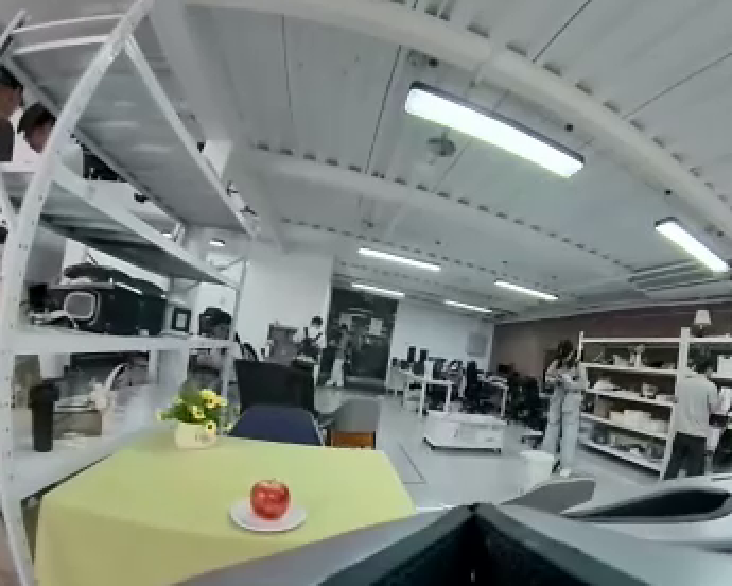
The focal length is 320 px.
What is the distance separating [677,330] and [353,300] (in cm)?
502.5

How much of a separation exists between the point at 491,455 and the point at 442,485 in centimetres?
129.0

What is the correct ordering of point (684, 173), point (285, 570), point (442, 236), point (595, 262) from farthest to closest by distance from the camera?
point (442, 236)
point (595, 262)
point (684, 173)
point (285, 570)

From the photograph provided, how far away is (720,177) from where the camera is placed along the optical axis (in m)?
1.51

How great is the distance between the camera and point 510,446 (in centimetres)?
377.0

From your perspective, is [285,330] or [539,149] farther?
[285,330]

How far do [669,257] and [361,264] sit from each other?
4571mm

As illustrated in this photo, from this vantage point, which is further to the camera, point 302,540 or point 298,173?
point 298,173

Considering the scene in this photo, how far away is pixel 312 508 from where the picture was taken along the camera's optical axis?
64.3cm

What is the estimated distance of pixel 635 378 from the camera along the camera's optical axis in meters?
3.41

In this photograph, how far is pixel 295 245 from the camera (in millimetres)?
5867

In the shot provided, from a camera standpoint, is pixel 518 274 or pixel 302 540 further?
pixel 518 274

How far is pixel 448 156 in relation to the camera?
2.09m

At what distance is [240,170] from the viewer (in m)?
3.54

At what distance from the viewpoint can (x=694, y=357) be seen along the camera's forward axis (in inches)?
99.44

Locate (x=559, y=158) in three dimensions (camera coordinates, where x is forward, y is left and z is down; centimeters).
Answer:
(177.7, -116.8, -92.1)

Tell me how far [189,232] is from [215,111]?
963 mm

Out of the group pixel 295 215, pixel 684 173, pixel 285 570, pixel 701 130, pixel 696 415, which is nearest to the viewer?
pixel 285 570

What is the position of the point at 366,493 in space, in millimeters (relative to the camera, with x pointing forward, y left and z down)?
(745, 24, 513)

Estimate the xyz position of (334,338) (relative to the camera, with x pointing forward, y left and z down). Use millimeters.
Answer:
(5496, 546, 754)

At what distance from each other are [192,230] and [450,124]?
7.024 ft

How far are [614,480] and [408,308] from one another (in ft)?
13.29

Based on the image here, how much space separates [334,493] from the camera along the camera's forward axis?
729 millimetres
